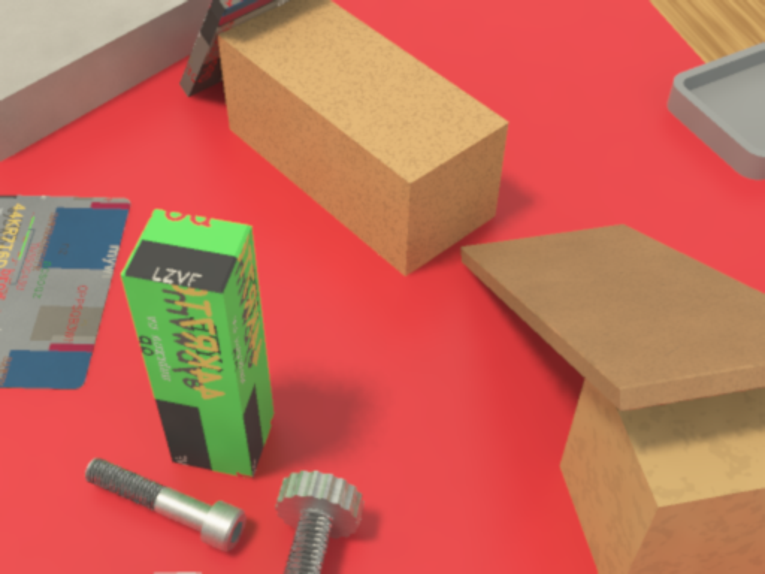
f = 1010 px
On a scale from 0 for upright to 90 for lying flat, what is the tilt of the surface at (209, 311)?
~0 degrees

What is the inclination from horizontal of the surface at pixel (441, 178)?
~90 degrees

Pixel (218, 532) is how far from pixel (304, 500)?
~26 mm

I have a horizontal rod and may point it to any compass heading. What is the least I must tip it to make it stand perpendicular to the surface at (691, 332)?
~56 degrees

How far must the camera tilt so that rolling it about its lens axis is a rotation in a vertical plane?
~50 degrees

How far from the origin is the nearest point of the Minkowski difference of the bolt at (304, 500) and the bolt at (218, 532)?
~9 mm

